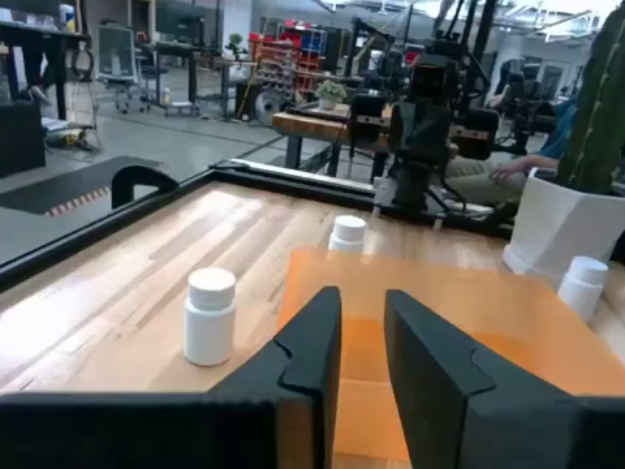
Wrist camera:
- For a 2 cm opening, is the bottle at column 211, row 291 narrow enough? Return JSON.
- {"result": false}
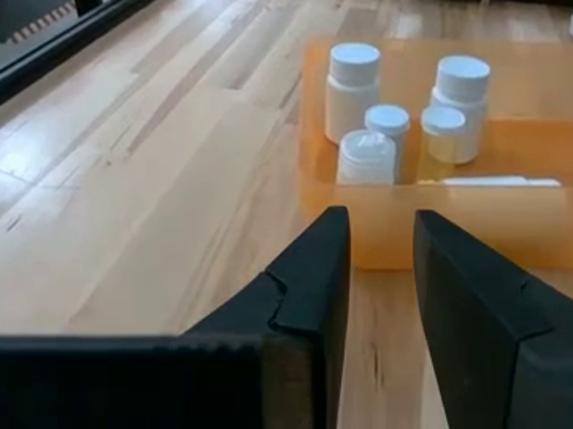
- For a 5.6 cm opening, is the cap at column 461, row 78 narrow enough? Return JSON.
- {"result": true}
